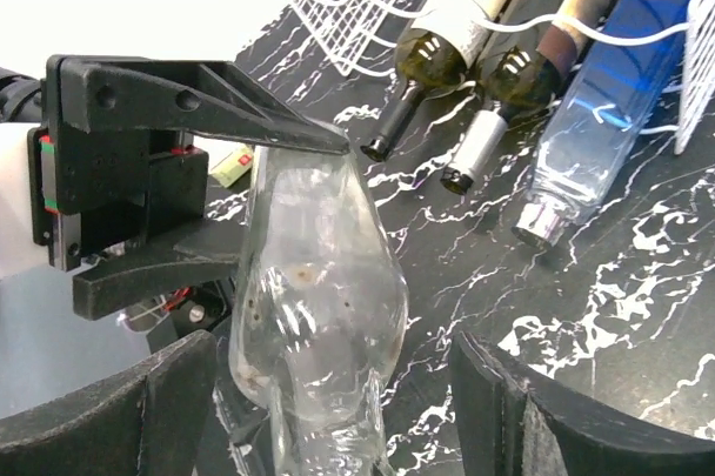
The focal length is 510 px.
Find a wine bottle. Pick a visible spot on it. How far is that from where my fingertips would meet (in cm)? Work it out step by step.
Where the fingertips would meet: at (333, 342), depth ≈ 14.9 cm
Wine bottle: at (441, 41), depth ≈ 46.4 cm
Ahead = object depth − fingertip depth = 46.4 − 14.9 = 31.5 cm
Right of the fingertips ≈ 8.2 cm
Down from the fingertips ≈ -23.7 cm
Total distance = √(ahead² + right² + down²) = √(31.5² + 8.2² + (-23.7)²) = 40.3 cm
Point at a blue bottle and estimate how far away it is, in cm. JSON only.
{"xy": [625, 73], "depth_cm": 36.9}
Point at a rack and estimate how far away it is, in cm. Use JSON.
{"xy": [714, 20], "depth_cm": 34.1}
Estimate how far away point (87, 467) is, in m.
0.077
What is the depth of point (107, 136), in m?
0.210
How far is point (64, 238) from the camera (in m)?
0.214
